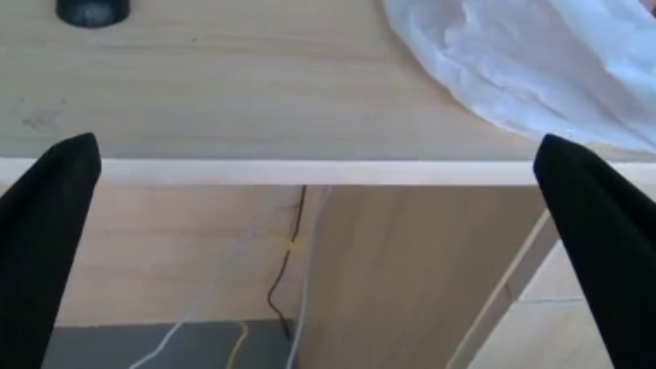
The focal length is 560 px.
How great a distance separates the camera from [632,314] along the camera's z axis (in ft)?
0.341

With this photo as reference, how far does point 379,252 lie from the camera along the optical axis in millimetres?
736

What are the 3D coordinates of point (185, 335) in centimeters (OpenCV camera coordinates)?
(-29.5, 31.9, 118.4)

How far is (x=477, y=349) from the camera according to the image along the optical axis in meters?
0.514

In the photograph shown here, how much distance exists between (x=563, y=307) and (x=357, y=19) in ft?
0.939

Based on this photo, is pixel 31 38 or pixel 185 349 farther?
pixel 185 349

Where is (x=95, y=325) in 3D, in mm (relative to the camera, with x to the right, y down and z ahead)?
(-482, 296, 1164)

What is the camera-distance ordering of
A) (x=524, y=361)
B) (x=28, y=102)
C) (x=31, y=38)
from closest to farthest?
1. (x=28, y=102)
2. (x=31, y=38)
3. (x=524, y=361)

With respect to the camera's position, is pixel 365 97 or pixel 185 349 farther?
pixel 185 349

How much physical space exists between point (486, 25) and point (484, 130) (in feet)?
0.217

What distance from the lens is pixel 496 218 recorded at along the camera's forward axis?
476 mm

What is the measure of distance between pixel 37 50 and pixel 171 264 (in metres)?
0.767

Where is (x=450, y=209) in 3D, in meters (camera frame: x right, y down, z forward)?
(0.119, 0.025, 0.553)

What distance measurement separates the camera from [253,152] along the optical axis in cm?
30.5

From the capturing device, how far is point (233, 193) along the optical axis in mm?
967

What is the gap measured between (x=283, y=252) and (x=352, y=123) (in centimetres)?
77.0

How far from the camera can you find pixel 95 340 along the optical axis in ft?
3.772

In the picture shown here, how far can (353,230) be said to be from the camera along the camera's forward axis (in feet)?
2.710

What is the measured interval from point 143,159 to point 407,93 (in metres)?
0.175

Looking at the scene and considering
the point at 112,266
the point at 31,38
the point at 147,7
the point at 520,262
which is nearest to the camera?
the point at 31,38

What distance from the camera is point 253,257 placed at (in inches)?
42.73

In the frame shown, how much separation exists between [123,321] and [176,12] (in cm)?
93.8

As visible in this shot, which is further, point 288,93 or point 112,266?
point 112,266
